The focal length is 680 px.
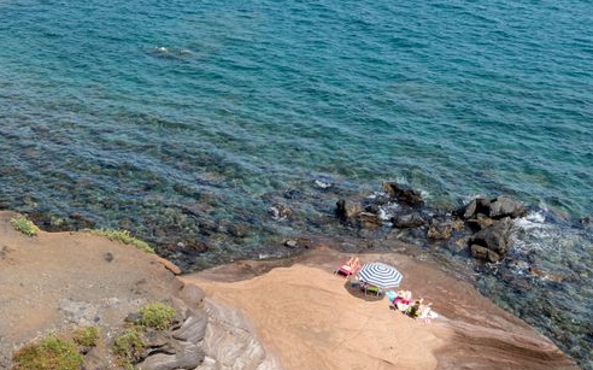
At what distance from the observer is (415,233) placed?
117 ft

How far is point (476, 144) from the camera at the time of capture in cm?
4418

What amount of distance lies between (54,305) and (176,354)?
4.42 m

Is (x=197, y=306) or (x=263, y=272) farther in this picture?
(x=263, y=272)

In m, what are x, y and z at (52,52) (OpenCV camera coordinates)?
(-20.00, -10.90, 53.36)

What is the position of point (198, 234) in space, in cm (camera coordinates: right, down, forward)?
(-487, 242, 3309)

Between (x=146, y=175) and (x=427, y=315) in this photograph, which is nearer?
(x=427, y=315)

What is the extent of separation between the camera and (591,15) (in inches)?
2665

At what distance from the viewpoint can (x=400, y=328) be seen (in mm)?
28461

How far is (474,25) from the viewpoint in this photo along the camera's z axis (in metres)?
64.1

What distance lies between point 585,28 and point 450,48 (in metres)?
14.1

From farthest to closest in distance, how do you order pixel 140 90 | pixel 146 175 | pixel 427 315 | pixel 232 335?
pixel 140 90 → pixel 146 175 → pixel 427 315 → pixel 232 335

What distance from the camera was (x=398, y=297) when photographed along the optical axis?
97.5 ft

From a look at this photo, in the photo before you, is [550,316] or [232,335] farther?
[550,316]

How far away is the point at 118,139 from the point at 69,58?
15.4 m

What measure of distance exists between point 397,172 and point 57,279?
22625mm

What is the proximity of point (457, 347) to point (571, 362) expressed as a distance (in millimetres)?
4382

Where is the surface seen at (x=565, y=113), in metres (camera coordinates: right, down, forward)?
(17.87, -4.83, 48.80)

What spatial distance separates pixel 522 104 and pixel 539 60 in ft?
30.9

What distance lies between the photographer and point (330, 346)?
2674cm

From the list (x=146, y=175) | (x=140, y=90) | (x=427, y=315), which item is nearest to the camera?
(x=427, y=315)

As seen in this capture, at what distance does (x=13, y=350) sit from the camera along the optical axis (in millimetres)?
19493

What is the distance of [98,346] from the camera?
2064cm
